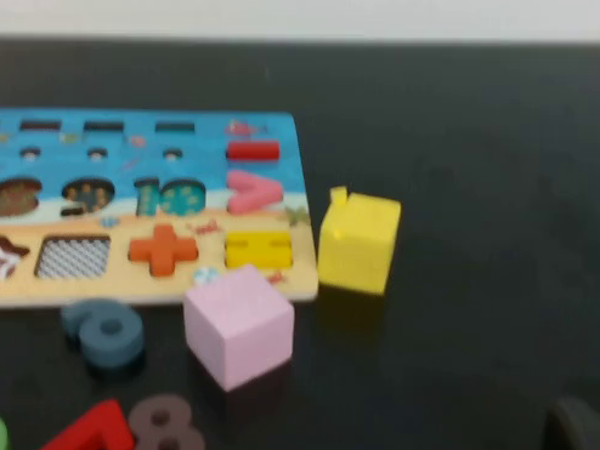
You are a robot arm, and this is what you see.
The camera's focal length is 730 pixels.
[INFO] the pale pink cube located at (x=239, y=323)_width: 4.4 cm.
[INFO] the yellow cube located at (x=360, y=241) - width: 3.3 cm.
[INFO] the yellow cube located at (x=360, y=241) or the pale pink cube located at (x=239, y=323) farther away: The yellow cube.
